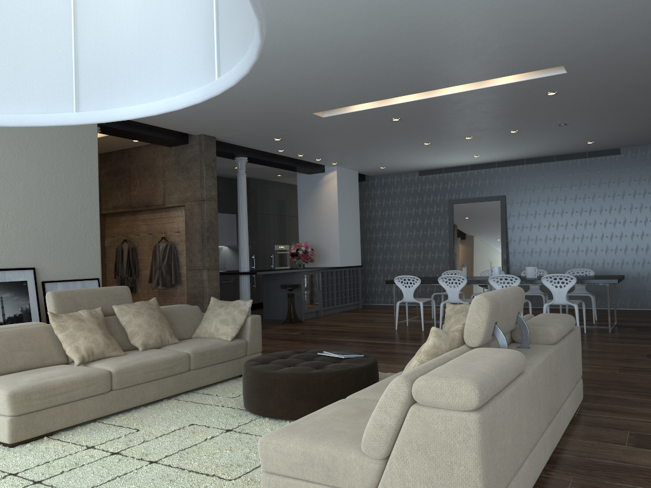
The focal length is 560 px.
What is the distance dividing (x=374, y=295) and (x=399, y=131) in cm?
544

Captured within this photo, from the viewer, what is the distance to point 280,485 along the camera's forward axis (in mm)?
2417

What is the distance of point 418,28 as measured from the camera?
4.62m

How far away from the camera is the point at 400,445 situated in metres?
2.13

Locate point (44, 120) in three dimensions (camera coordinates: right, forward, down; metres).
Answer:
(-0.41, 0.82, -0.18)

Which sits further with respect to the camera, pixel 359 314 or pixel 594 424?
pixel 359 314

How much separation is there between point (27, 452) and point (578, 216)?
10115 mm

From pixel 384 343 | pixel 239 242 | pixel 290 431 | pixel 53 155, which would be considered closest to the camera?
pixel 290 431

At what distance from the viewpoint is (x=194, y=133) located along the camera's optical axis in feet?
26.8

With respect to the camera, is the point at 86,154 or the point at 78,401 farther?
the point at 86,154

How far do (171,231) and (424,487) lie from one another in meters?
7.26

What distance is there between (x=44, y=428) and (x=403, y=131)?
6370mm

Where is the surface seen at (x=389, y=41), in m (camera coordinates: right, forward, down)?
(0.55, 4.88, -1.75)

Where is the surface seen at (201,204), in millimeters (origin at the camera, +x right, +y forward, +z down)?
(-1805, 8230, -571)

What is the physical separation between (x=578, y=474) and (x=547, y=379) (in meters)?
0.49

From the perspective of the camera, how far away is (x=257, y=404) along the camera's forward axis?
159 inches

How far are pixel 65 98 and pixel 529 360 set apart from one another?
2.63 meters

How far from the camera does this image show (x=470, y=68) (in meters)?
5.67

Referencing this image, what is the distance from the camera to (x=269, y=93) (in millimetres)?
6309

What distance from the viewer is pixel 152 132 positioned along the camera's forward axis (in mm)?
7795

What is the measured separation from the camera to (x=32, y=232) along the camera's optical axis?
596 cm

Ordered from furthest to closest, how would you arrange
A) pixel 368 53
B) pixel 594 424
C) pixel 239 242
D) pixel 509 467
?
pixel 239 242
pixel 368 53
pixel 594 424
pixel 509 467

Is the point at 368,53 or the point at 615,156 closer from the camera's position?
the point at 368,53
